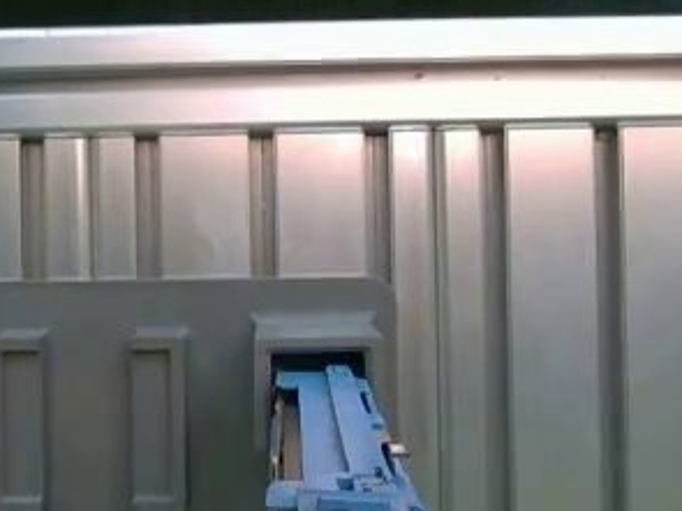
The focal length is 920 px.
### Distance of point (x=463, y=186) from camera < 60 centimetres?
yes

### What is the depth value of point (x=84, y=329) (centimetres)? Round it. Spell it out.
thirty centimetres

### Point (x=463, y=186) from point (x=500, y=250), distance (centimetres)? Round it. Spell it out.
three centimetres

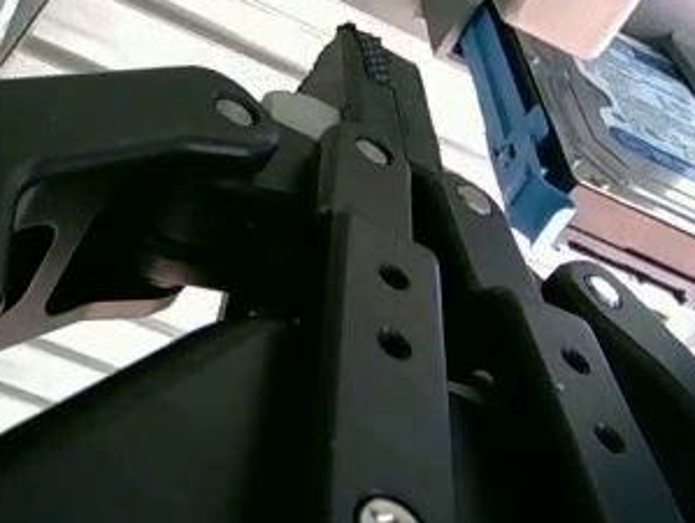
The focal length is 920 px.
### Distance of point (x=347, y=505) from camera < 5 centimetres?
no

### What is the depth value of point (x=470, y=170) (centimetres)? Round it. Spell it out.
forty-one centimetres

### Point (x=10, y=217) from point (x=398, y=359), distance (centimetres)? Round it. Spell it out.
four centimetres

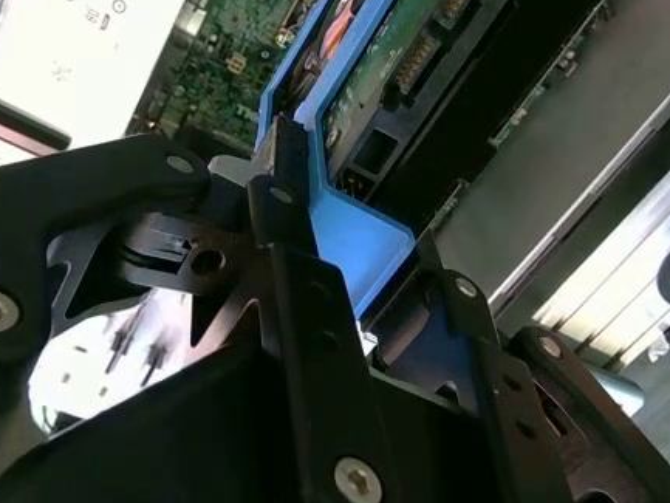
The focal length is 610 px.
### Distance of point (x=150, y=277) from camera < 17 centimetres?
yes

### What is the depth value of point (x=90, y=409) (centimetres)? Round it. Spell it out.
sixty-four centimetres

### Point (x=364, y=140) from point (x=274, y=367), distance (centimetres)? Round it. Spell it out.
seven centimetres

